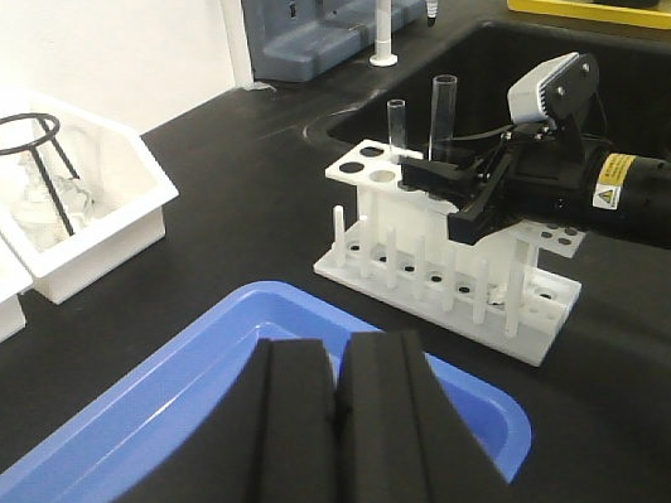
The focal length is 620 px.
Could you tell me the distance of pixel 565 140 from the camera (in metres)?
0.411

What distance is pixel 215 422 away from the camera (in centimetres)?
9.1

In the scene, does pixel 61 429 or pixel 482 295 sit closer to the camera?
pixel 61 429

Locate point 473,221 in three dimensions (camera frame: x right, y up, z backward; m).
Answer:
(0.089, 0.020, -0.399)

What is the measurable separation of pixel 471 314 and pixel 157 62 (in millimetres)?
555

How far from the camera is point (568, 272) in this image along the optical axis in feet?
1.869

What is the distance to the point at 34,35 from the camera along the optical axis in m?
0.682

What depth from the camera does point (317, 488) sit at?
0.083 m

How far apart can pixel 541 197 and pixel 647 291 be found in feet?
0.631

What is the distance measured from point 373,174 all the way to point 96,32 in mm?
425

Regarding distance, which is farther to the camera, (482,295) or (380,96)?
(380,96)

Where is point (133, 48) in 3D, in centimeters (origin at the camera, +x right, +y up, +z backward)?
(-26.0, 26.1, -78.7)

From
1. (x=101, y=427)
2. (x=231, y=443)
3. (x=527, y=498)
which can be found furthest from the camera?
(x=101, y=427)

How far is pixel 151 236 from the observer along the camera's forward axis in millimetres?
634

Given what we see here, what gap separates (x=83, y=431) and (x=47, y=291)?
0.189 meters

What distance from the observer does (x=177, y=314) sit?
1.829ft

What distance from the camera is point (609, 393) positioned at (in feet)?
1.527

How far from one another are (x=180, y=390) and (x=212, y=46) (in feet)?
1.904

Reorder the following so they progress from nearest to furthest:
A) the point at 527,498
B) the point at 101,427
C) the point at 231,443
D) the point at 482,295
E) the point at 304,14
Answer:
the point at 231,443 → the point at 527,498 → the point at 101,427 → the point at 482,295 → the point at 304,14

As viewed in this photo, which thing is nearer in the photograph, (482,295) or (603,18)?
(482,295)

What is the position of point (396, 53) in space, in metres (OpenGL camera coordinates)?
(0.100, 0.326, -1.008)

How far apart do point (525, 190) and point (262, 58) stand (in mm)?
607

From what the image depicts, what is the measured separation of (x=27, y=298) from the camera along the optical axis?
22.96 inches
